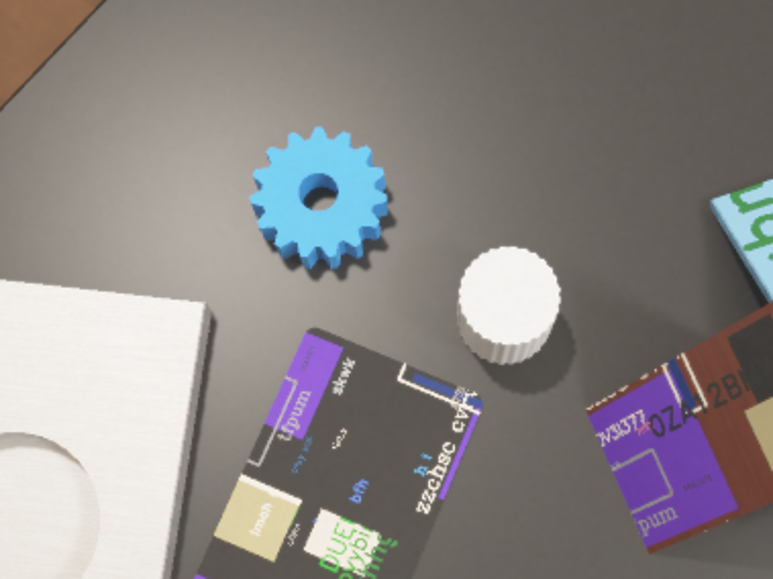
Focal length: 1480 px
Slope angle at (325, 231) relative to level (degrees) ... 0
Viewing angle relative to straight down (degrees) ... 13
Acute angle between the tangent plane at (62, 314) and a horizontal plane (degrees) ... 0
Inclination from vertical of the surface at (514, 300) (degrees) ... 90
